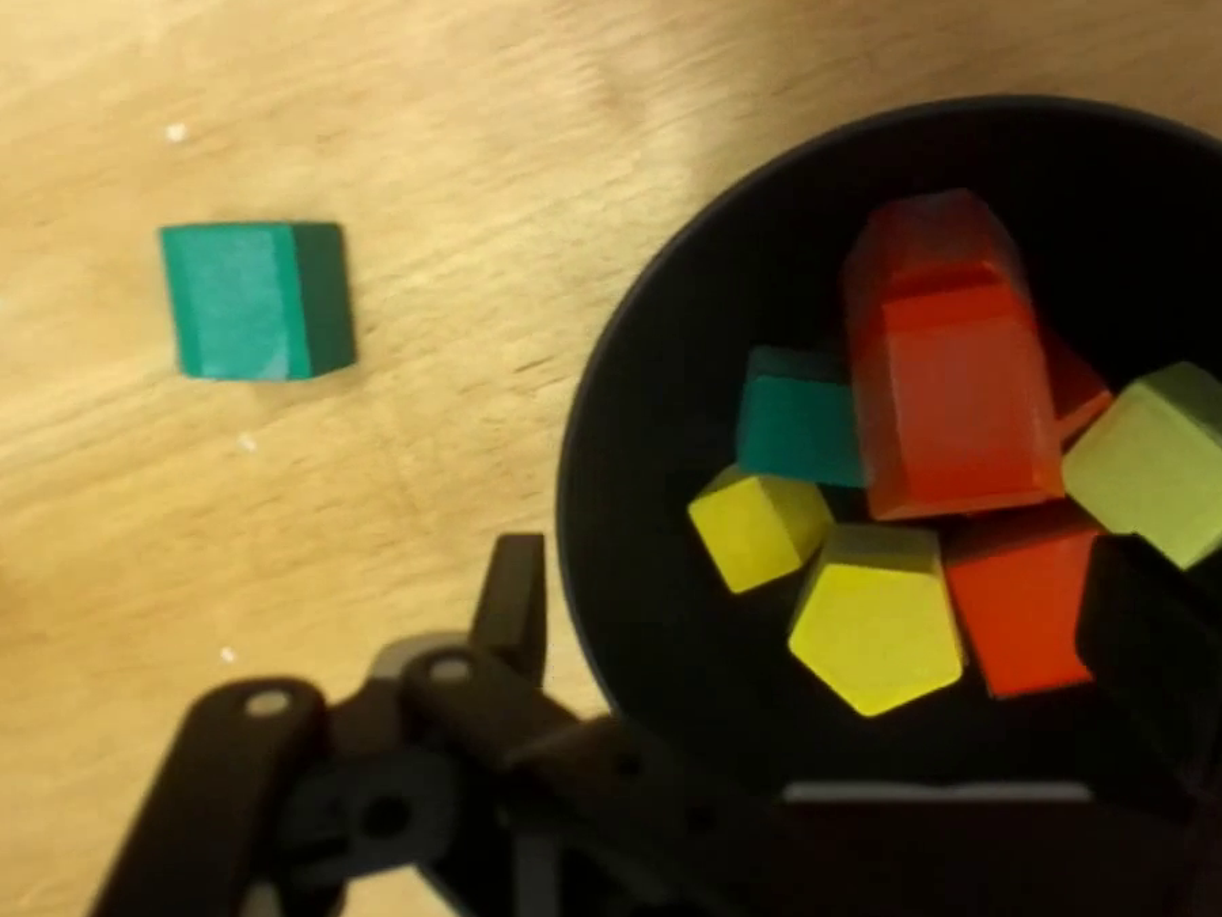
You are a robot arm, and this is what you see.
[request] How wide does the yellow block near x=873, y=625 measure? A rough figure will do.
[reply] 0.04 m
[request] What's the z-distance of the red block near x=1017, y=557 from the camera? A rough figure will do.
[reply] Roughly 0.23 m.
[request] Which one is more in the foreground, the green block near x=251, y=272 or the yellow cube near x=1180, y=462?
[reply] That would be the yellow cube.
